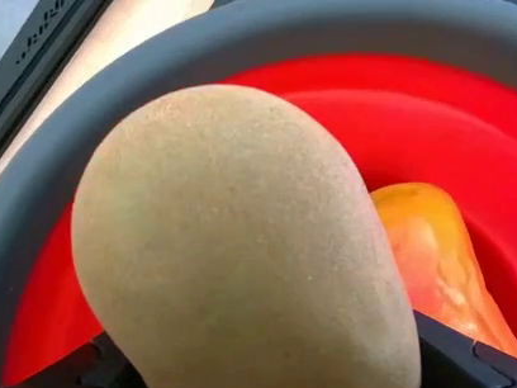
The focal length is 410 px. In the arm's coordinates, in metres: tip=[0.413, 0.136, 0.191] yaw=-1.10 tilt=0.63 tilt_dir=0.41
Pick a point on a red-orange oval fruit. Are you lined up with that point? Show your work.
Red-orange oval fruit: pixel (442, 274)
Going straight down, the gripper lands at: (266, 304)
Gap right in the image: about 0.050 m
Gap up in the image: about 0.009 m
Image right, in the arm's axes = (cos(yaw), sin(yaw)) = (cos(-1.10), sin(-1.10)) = (0.454, -0.891)
Image up, in the arm's axes = (-sin(yaw), cos(yaw)) = (0.891, 0.454)
Move = gap right * image right + gap up * image up = 0.050 * (0.454, -0.891) + 0.009 * (0.891, 0.454) = (0.031, -0.040) m
New position = tip + move = (0.413, 0.136) + (0.031, -0.040) = (0.444, 0.096) m
Distance to move = sqrt(0.031^2 + (-0.040)^2) = 0.051 m
Lined up (within 0.02 m)? 0.051 >= 0.02, so no
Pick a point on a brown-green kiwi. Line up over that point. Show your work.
Brown-green kiwi: pixel (245, 265)
Going straight down, the gripper lands at: (266, 304)
Gap right in the image: about -0.010 m
Gap up in the image: about 0.001 m
Image right, in the arm's axes = (cos(yaw), sin(yaw)) = (cos(-1.10), sin(-1.10)) = (0.454, -0.891)
Image up, in the arm's axes = (-sin(yaw), cos(yaw)) = (0.891, 0.454)
Move = gap right * image right + gap up * image up = -0.010 * (0.454, -0.891) + 0.001 * (0.891, 0.454) = (-0.004, 0.009) m
New position = tip + move = (0.413, 0.136) + (-0.004, 0.009) = (0.409, 0.145) m
Distance to move = sqrt((-0.004)^2 + 0.009^2) = 0.010 m
Lined up to begin with (within 0.02 m)? 0.010 < 0.02, so yes
